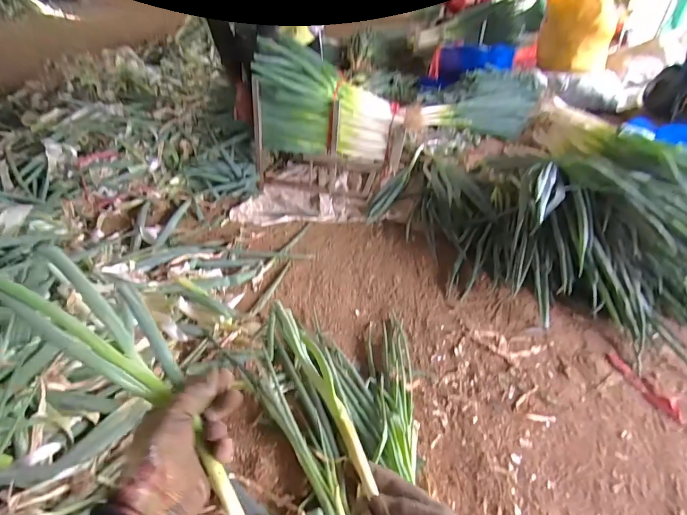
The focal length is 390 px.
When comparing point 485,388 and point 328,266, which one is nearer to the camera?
point 485,388

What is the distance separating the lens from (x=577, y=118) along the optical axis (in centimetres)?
165.2

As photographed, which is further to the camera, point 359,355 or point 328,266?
point 328,266

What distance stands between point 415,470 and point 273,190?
1.31m

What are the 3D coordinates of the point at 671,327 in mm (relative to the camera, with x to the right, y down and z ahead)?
(975, 210, 1210)

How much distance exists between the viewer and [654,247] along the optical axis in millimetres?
1143

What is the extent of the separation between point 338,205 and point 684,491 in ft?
4.39

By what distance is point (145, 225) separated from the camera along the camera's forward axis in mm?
1469

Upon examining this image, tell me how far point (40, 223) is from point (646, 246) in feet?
6.27

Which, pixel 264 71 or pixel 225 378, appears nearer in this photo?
pixel 225 378

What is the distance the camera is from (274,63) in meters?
1.50

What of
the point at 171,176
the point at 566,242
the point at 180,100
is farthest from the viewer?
the point at 180,100

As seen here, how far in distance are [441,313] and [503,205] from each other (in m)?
0.60

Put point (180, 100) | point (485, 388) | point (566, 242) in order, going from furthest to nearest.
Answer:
point (180, 100)
point (566, 242)
point (485, 388)

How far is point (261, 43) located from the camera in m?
1.50

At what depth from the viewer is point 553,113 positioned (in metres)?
1.69

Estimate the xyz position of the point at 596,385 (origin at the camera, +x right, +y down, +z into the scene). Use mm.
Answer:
(657, 333, 1047)

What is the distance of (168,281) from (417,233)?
0.93 meters

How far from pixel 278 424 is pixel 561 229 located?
104.7 cm

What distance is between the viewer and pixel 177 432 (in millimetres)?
316

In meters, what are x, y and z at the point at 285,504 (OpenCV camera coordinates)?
(-0.114, 0.474, 0.739)

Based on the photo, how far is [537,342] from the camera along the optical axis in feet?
3.75

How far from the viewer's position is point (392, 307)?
48.65 inches
